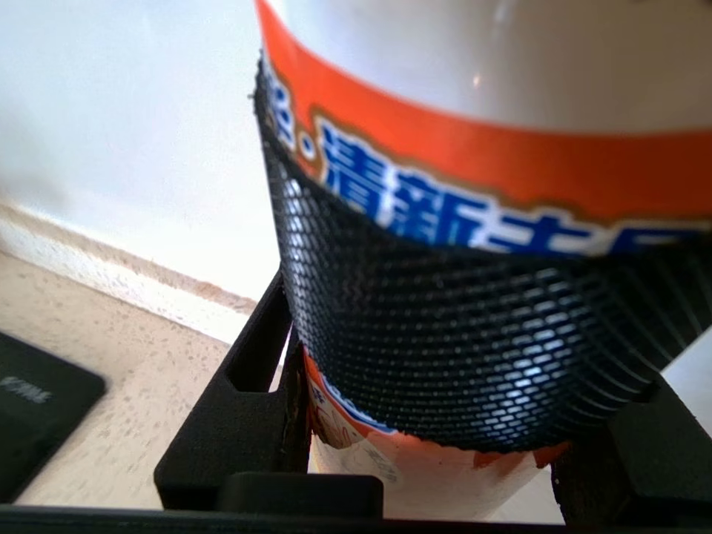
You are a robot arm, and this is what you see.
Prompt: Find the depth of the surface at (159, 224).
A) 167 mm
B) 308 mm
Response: B

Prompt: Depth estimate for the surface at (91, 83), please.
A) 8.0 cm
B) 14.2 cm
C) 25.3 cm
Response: C

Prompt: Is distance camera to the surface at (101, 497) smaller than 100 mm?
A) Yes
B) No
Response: B

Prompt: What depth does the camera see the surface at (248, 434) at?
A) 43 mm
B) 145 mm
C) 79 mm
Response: C

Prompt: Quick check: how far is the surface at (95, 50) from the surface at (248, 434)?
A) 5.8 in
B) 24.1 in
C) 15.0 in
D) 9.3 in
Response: D

